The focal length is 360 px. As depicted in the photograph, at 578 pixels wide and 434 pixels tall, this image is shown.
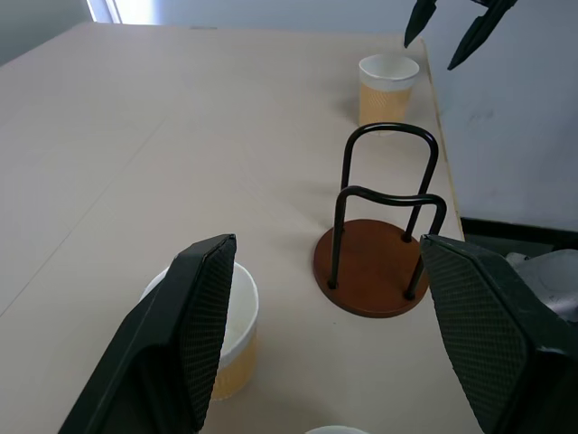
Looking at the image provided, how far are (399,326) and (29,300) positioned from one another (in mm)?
317

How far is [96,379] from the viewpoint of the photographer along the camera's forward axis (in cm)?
5.8

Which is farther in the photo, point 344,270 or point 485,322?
point 344,270

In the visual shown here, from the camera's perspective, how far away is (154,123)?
1.636ft

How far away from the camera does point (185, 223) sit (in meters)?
0.364

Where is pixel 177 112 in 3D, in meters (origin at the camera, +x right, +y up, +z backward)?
(-0.162, 0.154, -0.517)

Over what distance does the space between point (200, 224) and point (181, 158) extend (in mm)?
119

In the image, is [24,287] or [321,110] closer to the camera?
[24,287]

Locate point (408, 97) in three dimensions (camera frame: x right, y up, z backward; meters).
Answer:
(0.147, 0.150, -0.438)

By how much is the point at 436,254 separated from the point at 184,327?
6.6cm

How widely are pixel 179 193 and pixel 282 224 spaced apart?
12.6 cm

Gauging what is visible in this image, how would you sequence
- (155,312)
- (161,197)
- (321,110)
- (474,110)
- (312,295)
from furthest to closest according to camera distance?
1. (474,110)
2. (321,110)
3. (161,197)
4. (312,295)
5. (155,312)

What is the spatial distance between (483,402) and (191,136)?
459mm

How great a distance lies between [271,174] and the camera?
410 mm

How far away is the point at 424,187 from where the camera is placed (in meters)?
0.277

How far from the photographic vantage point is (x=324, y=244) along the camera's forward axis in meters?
0.329

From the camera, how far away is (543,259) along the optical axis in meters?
0.457

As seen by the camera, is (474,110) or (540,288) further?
(474,110)

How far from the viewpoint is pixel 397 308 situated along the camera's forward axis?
0.281m

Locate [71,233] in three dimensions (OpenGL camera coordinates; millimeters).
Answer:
(-222, -15, -361)

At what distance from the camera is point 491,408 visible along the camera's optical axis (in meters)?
0.068

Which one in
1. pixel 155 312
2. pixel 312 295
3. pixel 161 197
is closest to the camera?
pixel 155 312

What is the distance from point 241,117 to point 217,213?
191mm
